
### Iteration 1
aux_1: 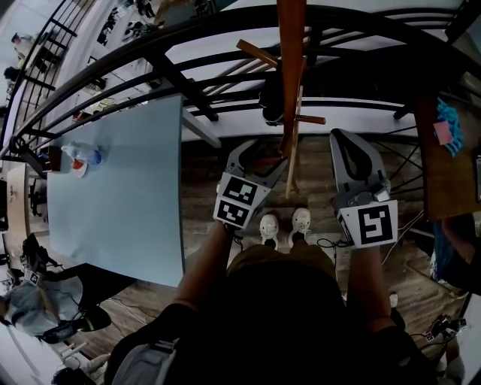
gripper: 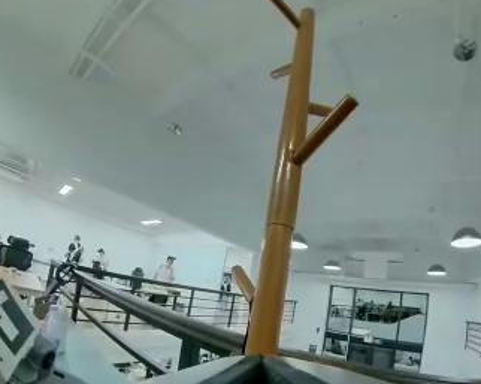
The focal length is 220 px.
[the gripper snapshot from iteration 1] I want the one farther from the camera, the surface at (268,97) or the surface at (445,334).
surface at (445,334)
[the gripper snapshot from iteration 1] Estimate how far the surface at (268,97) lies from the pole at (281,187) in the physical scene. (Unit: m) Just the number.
3.00

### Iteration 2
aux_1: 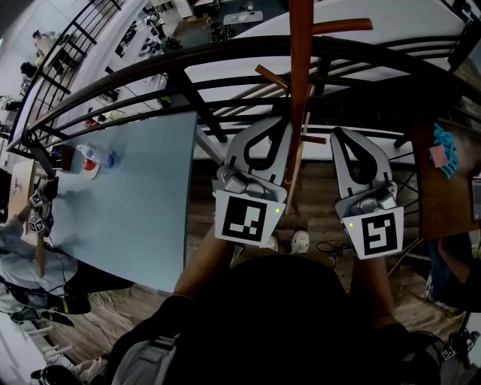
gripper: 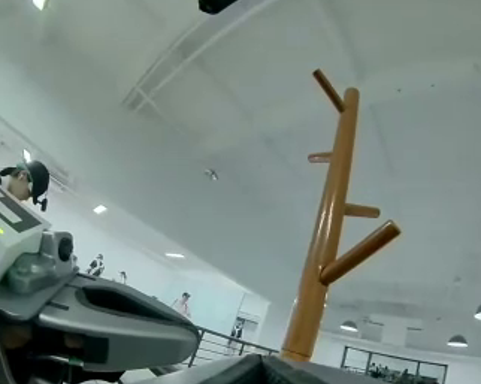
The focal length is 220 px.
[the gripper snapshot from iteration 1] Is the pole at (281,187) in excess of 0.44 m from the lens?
no
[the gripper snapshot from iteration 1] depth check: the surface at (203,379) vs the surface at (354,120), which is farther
surface at (354,120)
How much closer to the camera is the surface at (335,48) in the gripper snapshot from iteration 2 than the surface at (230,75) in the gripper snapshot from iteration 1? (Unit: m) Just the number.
0.88
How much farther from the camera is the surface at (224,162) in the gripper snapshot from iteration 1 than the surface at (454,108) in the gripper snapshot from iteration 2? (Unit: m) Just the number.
2.80
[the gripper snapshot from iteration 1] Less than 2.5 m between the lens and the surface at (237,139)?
no
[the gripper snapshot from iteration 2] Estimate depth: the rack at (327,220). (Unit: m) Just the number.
0.25
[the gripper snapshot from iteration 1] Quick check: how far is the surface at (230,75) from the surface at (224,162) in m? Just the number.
1.89
